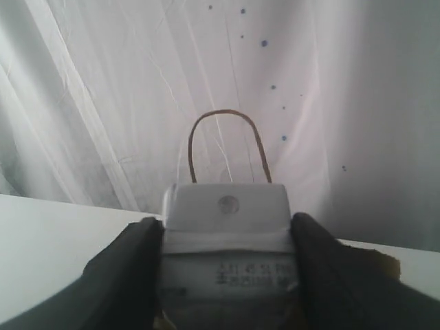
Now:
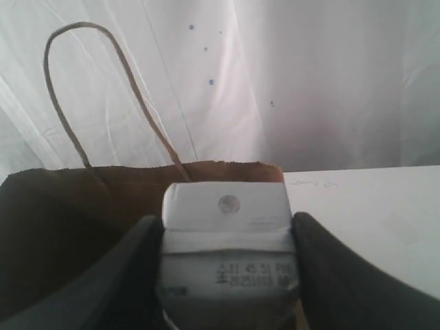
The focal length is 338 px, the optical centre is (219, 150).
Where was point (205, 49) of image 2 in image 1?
[283, 108]
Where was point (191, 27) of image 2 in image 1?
[273, 87]
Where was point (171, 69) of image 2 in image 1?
[247, 121]
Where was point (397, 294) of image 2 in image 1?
on the gripper
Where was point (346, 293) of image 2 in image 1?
on the gripper
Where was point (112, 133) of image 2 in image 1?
[180, 170]
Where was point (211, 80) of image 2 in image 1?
[284, 136]
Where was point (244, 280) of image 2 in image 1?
moved
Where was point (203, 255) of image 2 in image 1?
moved
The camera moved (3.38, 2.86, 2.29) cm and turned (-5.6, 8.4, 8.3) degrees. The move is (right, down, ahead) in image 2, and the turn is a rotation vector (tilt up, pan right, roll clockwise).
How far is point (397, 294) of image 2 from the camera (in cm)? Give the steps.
Same point in image 1: it moves with the camera, so can't triangulate
Depth ≈ 6.8 cm
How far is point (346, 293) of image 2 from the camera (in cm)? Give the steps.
Same point in image 1: it moves with the camera, so can't triangulate
Depth ≈ 7.2 cm
